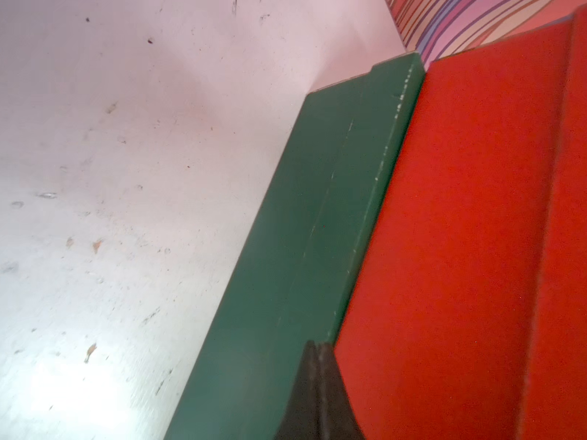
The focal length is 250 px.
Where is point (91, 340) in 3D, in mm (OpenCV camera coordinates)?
(-125, 70, 166)

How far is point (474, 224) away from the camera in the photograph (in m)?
0.106

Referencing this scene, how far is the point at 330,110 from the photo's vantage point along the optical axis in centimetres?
21.1

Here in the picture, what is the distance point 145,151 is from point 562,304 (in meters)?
0.226

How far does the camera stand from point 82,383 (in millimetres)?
166

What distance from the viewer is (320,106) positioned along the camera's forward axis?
22.5cm

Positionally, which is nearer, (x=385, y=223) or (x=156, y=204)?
(x=385, y=223)

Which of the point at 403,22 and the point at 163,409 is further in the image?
the point at 403,22

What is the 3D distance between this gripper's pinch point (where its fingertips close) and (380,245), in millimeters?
69

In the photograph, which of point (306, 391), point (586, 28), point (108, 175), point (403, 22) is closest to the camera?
point (306, 391)

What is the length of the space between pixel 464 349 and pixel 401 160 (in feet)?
0.327

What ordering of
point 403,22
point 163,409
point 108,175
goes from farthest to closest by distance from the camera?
point 403,22
point 163,409
point 108,175

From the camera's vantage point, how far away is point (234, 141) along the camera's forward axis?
213 millimetres

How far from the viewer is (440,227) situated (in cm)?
11.6

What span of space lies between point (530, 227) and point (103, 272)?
0.229 metres

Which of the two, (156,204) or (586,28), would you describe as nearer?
(586,28)

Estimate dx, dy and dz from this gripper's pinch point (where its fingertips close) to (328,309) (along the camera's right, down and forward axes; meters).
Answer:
(0.012, -0.001, 0.045)

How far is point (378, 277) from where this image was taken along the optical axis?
0.131 m

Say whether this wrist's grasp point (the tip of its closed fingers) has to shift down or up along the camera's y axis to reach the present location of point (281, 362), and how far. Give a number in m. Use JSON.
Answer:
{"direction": "down", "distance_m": 0.031}

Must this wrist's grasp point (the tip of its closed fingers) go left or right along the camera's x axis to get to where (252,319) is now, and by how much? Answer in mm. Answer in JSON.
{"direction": "left", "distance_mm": 37}

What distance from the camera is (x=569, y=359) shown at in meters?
0.073

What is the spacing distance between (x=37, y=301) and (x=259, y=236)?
0.134 m

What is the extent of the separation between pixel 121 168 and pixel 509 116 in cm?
22.2

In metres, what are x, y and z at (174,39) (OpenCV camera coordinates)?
(-0.082, -0.119, 0.177)

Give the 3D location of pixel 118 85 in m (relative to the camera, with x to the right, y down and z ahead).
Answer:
(-0.108, -0.078, 0.161)

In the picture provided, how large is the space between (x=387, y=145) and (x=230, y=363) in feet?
0.581

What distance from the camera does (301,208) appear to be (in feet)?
0.624
